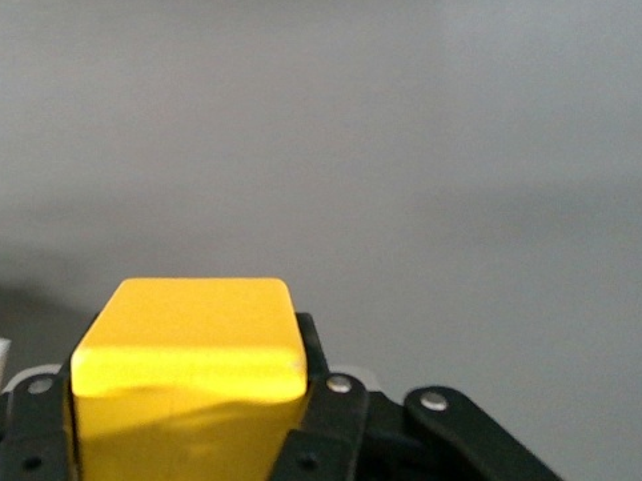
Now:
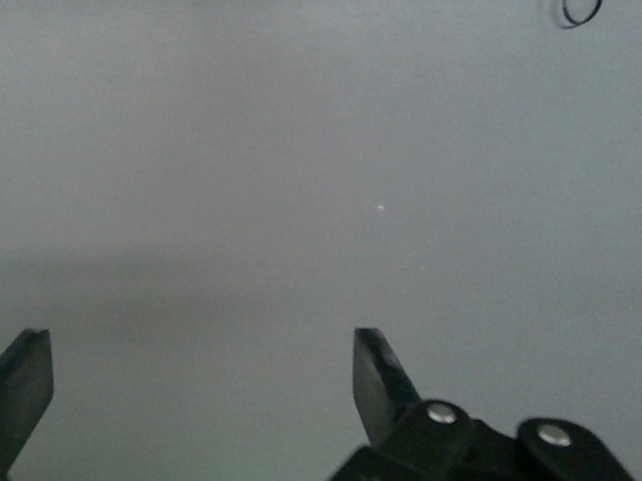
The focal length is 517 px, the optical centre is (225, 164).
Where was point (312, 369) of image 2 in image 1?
[564, 395]
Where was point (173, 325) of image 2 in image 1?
[410, 361]
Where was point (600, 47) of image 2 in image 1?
out of view
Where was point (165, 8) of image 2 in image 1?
[408, 9]
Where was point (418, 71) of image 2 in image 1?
out of view
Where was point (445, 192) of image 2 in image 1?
out of view
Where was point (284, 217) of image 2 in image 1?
[540, 237]
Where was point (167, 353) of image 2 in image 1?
[402, 391]
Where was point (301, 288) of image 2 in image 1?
[556, 311]
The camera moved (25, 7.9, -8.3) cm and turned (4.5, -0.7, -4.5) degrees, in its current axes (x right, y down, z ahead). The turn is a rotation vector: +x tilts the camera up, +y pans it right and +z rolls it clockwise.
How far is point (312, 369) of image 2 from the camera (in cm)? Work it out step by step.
In image 1: (564, 395)
Lens distortion: small
Corrected for the turn = (564, 395) rotated by (-4.5, 0.7, 4.5) degrees = (566, 476)
Shift in x = 566 - 312 = 254 px
Pixels from centre = 566 - 225 = 341 px
Depth = (focal length * move right - pixels from centre * move ahead) / shift = (517 * 25 - 341 * (-8.3)) / 254 = (12925 - (-2830.3)) / 254 = 15755.3 / 254 = 62.0 cm
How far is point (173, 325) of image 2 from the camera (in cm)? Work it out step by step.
In image 1: (410, 361)
Lens distortion: small
Corrected for the turn = (410, 361) rotated by (-4.5, 0.7, 4.5) degrees = (406, 425)
Shift in x = 406 - 173 = 233 px
Pixels from centre = 406 - 225 = 181 px
Depth = (focal length * move right - pixels from centre * move ahead) / shift = (517 * 25 - 181 * (-8.3)) / 233 = (12925 - (-1502.3)) / 233 = 14427.3 / 233 = 61.9 cm
